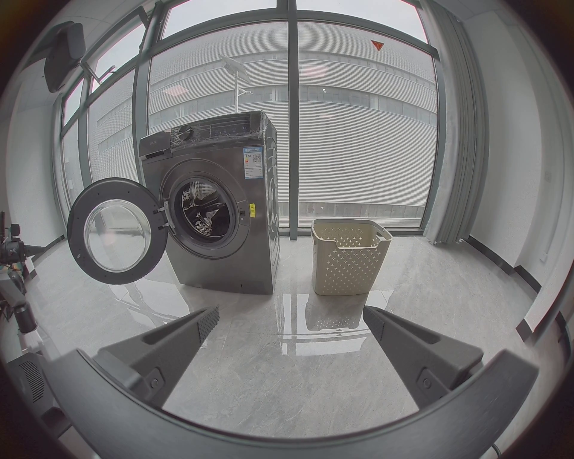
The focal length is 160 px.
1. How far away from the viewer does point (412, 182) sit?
Approximately 121.2 cm.
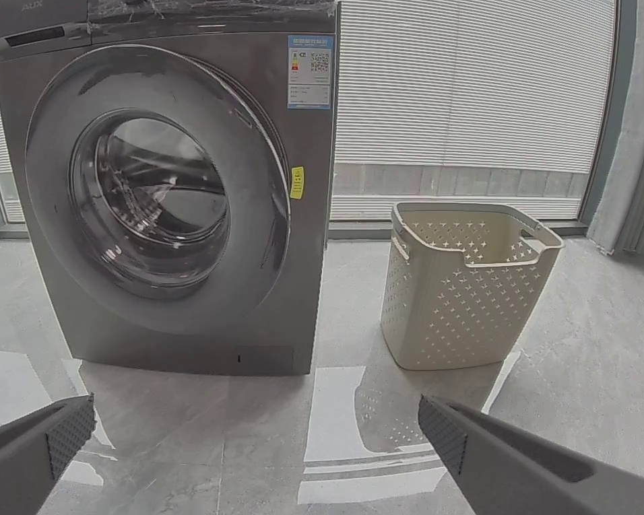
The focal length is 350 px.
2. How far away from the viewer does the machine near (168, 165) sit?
Approximately 53.8 cm.
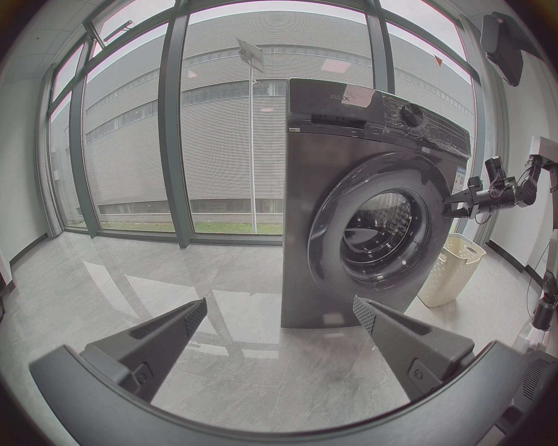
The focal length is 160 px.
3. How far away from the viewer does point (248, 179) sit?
Approximately 107.1 cm.
